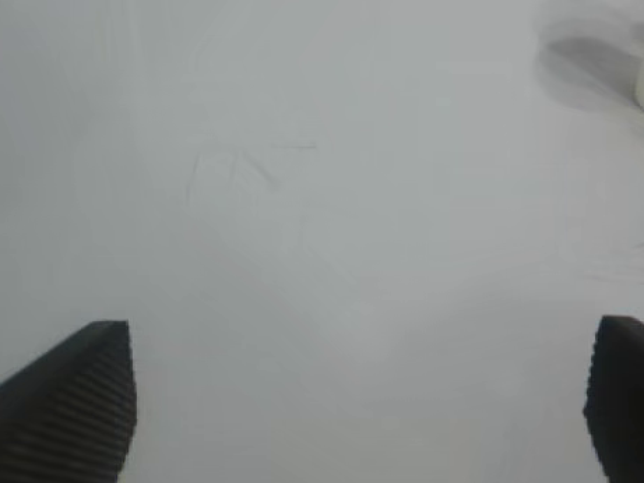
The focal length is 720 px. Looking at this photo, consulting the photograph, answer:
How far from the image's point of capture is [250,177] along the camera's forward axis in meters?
0.48

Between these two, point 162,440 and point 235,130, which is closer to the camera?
point 162,440

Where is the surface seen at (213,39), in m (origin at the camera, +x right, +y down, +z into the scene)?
(-0.084, -0.155, 0.554)

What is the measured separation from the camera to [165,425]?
15.21 inches

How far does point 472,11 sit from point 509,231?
21.6 cm

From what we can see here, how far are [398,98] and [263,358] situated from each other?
218 mm

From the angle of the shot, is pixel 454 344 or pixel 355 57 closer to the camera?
pixel 454 344

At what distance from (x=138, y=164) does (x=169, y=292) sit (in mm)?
104

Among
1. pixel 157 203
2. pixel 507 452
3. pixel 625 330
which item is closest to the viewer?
pixel 625 330

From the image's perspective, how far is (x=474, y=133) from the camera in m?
0.49

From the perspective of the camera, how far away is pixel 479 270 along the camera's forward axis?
43.0cm

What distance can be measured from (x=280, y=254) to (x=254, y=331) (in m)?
0.05

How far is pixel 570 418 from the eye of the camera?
37.9 centimetres

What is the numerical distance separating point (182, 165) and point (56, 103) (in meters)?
0.11

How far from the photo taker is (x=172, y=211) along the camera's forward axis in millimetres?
463

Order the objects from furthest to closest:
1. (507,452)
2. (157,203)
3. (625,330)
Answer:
1. (157,203)
2. (507,452)
3. (625,330)

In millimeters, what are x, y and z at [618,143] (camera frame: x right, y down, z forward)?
(203, -68, 483)

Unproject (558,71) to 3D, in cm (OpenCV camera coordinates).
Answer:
(17.6, -12.7, 52.4)

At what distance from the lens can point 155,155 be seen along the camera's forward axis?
1.604 feet

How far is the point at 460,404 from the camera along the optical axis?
0.39 meters

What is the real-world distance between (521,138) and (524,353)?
0.16 metres

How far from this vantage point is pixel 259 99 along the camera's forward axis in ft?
1.69

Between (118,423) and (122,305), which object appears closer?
(118,423)
